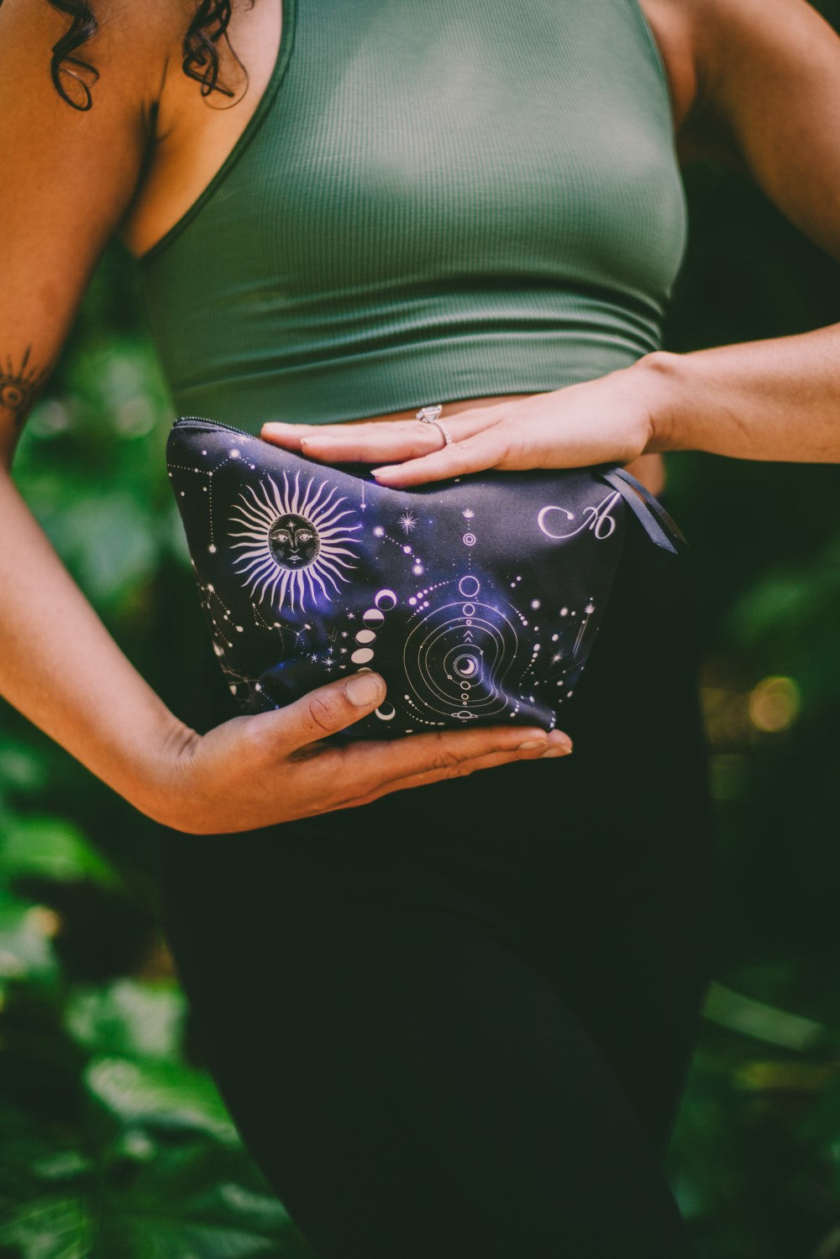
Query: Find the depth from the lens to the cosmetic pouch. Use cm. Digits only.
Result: 52.3
